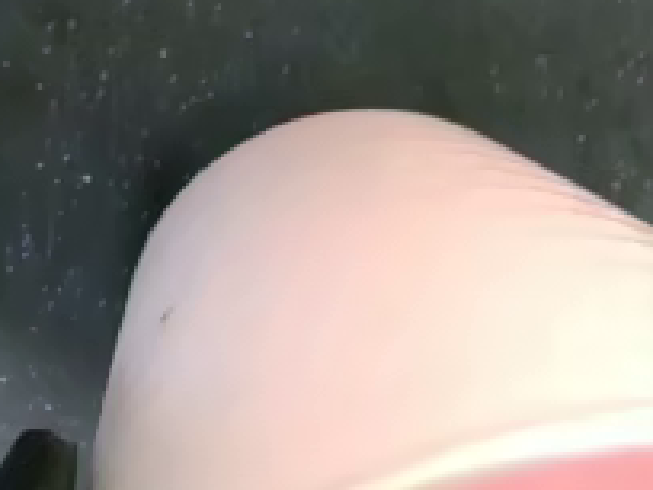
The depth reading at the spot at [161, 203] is six inches.
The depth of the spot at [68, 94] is five inches.
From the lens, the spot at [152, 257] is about five inches away.
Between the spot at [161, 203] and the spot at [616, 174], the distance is three inches.
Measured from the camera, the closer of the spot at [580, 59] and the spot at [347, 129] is the spot at [347, 129].
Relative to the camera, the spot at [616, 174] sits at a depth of seven inches.
